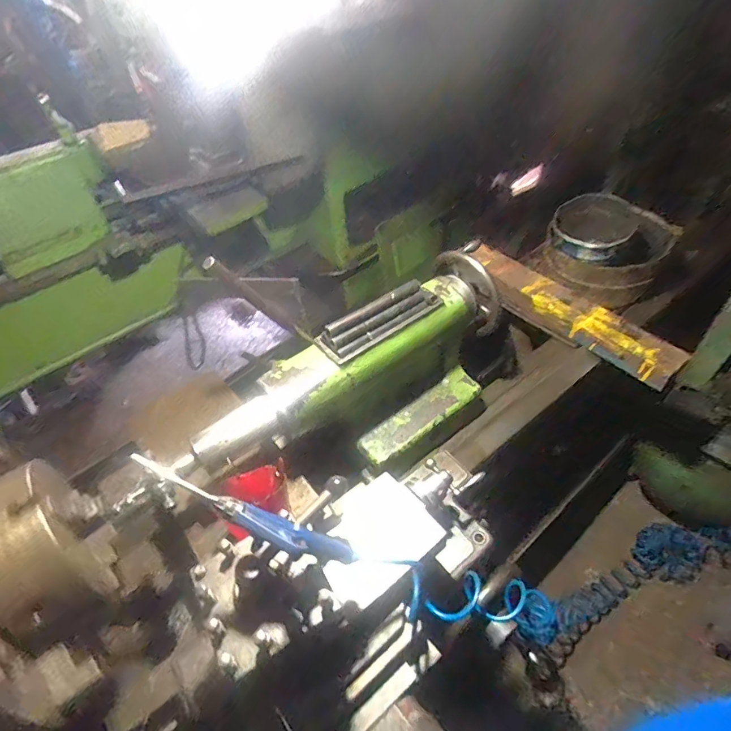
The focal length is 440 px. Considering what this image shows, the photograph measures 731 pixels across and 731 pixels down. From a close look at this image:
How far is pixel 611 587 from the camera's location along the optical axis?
1512 mm

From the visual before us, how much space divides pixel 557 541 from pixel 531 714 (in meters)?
0.68

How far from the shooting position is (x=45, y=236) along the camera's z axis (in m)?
1.41

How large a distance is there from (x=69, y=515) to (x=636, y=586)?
1734 millimetres

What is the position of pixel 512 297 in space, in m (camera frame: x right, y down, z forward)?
(0.413, -0.190, 1.243)

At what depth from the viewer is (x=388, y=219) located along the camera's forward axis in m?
2.01

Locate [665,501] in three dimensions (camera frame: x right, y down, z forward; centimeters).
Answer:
(110.8, 50.0, 163.2)

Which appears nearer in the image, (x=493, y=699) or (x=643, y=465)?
(x=493, y=699)

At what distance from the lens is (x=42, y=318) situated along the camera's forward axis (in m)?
1.84

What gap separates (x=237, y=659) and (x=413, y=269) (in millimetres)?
1985

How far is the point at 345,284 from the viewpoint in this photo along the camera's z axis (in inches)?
85.76

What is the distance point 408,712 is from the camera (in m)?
0.59

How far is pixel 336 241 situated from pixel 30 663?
171.4 centimetres

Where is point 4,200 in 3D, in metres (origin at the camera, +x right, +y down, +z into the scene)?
(-1.075, -0.492, 1.317)

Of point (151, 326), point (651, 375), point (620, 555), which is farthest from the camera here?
point (151, 326)

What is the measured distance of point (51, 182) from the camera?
53.17 inches

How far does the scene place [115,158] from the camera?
1654 mm

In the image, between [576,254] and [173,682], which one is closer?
[173,682]

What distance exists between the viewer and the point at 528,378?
3.925 feet

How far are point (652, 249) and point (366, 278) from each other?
4.085ft

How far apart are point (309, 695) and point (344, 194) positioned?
1737 millimetres

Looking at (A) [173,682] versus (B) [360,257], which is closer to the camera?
(A) [173,682]

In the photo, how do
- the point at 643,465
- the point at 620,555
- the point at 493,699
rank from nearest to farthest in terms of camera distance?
the point at 493,699, the point at 643,465, the point at 620,555
